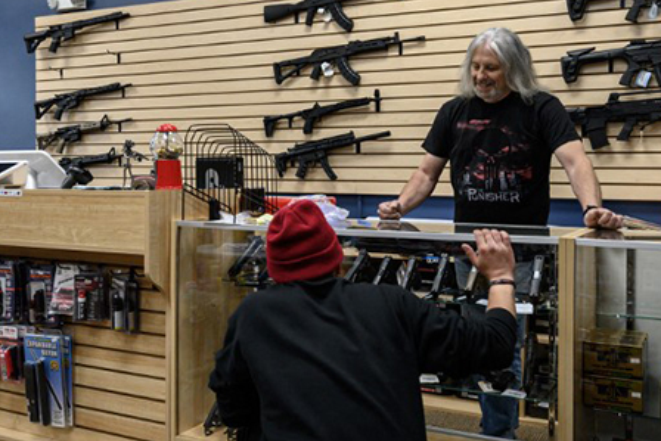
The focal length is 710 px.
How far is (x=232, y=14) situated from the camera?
180 inches

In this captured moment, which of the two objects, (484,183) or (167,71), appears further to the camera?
(167,71)

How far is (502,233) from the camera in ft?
6.49

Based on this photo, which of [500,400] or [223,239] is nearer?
[500,400]

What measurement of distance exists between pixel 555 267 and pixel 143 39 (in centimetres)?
366

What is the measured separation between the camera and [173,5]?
4803 mm

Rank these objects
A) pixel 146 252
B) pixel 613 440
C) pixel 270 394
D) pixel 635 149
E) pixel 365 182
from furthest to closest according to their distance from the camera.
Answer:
pixel 365 182, pixel 635 149, pixel 146 252, pixel 613 440, pixel 270 394

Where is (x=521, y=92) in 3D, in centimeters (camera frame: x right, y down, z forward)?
(73, -48, 271)

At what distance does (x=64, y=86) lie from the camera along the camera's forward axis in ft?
17.4

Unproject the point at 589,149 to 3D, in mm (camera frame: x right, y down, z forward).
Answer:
(1274, -344, 3464)

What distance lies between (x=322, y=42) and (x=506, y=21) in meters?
1.10

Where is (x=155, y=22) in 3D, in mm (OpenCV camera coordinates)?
(-1119, -1266, 4867)

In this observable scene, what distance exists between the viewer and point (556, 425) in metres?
2.05

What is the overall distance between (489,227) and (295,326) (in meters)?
0.87

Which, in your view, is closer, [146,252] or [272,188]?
[146,252]

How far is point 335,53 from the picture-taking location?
4.14 meters

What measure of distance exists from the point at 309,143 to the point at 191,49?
1109 millimetres

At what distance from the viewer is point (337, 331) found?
160cm

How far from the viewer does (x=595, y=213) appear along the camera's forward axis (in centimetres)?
214

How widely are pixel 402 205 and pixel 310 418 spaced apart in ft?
5.01

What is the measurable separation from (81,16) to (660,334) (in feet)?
14.7

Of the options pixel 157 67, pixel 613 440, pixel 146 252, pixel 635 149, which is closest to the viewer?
pixel 613 440

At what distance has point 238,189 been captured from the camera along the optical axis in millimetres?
3033
